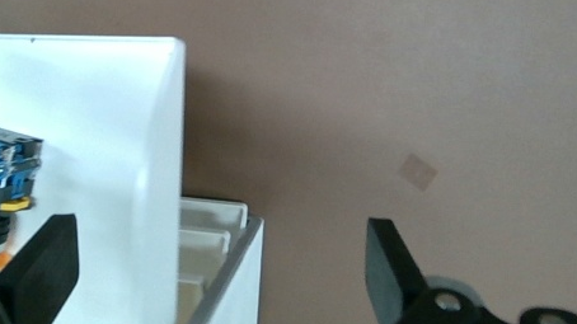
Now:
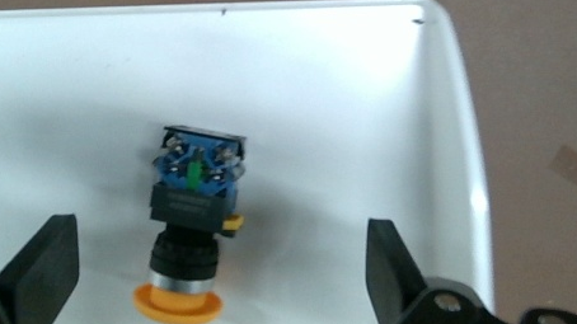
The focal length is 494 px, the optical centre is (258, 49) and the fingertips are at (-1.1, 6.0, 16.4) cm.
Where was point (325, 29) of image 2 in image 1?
[104, 57]
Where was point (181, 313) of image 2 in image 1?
out of view
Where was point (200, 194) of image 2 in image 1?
out of view
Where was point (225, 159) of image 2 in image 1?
[4, 157]
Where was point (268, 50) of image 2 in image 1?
[63, 71]
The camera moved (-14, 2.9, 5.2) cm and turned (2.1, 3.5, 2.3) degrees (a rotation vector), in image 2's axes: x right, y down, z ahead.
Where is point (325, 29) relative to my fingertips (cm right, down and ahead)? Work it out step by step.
In image 1: (104, 57)
Lens distortion: small
Without the rotation = (104, 57) rotated by (-2.1, -3.5, -2.3) degrees = (71, 82)
Shift in x = 71 - 325 = -254 px
Pixels from centre = 71 - 258 = -187 px
Depth = (focal length · move right - pixels from centre · move ahead) / shift = (494 · (-14) - (-187) · 5.2) / (-254) = (-6916 - (-972.4)) / (-254) = -5943.6 / (-254) = 23.4 cm
Right of the camera = (x - centre x) · depth / focal length = (325 - 258) · 23.4 / 494 = 3.2 cm
Down from the camera = (y - centre y) · depth / focal length = (29 - 49) · 23.4 / 494 = -0.9 cm
Offset = (right, down, depth) - fingertips = (3.2, -0.9, 23.4) - (-1.1, 6.0, 16.4) = (4.3, -6.9, 7.0) cm
Between the fingers? no
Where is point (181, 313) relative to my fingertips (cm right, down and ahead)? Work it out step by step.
In image 1: out of view, so can't triangulate
Depth by eye ≈ 20.3 cm
Right of the camera ≈ -3.2 cm
Down from the camera ≈ 11.0 cm
Offset = (right, down, depth) - fingertips = (-3.2, 11.0, 20.3) - (-1.1, 6.0, 16.4) = (-2.1, 5.0, 3.9) cm
Between the fingers? no
